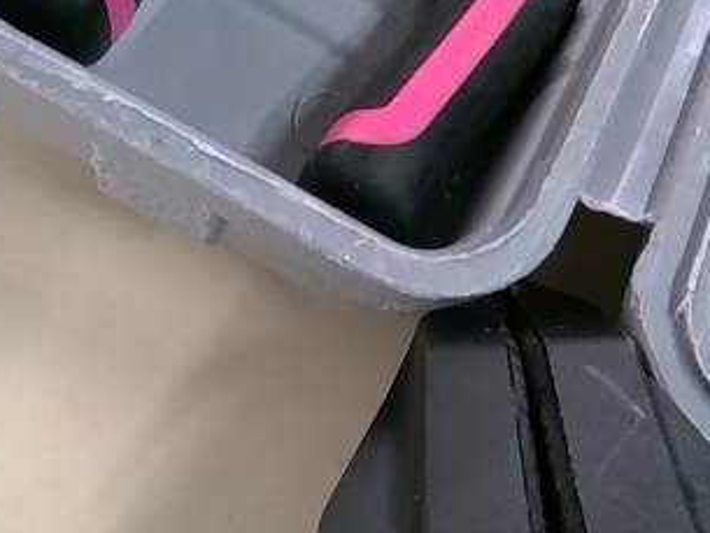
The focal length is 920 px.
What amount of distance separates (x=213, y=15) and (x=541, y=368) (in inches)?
2.23

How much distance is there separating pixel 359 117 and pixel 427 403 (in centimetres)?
2.9

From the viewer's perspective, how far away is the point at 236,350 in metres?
0.105

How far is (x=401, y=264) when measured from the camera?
7.5 centimetres

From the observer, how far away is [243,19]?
4.06 inches

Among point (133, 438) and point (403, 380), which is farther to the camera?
point (133, 438)

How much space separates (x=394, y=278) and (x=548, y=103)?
0.088 ft

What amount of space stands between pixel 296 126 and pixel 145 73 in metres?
0.017

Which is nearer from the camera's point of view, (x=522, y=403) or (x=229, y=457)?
(x=522, y=403)

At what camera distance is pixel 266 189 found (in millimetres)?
74

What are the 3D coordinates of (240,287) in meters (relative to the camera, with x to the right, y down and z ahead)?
(-0.013, 0.002, 0.107)

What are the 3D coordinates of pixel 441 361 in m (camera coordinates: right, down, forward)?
(0.007, 0.007, 0.071)

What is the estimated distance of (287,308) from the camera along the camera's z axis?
107 mm

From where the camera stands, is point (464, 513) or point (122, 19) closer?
point (464, 513)

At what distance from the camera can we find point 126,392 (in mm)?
103

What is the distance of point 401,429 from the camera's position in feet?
0.229

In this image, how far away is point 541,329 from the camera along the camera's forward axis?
0.242 feet

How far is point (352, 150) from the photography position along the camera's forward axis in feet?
0.270

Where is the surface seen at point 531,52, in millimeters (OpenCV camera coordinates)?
(18, -22, 91)

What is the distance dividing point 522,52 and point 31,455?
6.6 cm

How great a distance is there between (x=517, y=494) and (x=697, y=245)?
3.2 cm
